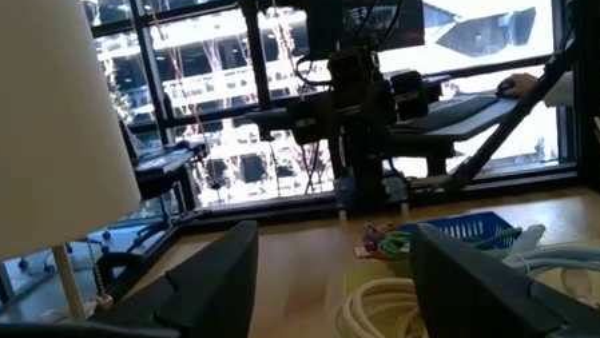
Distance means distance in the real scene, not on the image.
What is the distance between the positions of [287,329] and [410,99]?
33.8 centimetres

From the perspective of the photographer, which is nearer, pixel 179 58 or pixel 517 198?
pixel 517 198

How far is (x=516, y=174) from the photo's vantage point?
30.86 inches

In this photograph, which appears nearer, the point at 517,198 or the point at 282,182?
the point at 517,198

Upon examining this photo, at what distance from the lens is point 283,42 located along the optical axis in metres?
1.541

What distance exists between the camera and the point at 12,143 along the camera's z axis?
0.299 metres

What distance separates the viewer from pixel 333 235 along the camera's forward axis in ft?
2.294

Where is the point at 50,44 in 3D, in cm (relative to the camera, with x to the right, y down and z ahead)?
(-18.5, -9.2, 31.5)

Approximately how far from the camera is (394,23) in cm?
147.1

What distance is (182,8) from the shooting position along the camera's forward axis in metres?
3.305

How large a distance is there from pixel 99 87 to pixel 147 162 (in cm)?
195.9

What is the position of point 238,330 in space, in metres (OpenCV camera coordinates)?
(-0.012, 0.032, 0.086)

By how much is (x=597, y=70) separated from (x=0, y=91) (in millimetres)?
779

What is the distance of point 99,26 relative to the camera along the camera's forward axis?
11.222 ft

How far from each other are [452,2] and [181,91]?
2.107 meters

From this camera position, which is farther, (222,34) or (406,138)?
(222,34)

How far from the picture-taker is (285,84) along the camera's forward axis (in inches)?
61.17

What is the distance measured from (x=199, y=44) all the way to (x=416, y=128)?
105.10 inches

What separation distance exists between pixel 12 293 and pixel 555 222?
3.255 m

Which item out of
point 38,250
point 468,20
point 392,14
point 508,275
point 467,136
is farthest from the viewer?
point 468,20

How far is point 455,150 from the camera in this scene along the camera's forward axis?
3.214 ft

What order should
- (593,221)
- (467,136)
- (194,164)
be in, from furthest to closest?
(194,164), (467,136), (593,221)

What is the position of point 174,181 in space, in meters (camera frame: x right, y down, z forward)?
(-0.648, 0.062, 2.222)
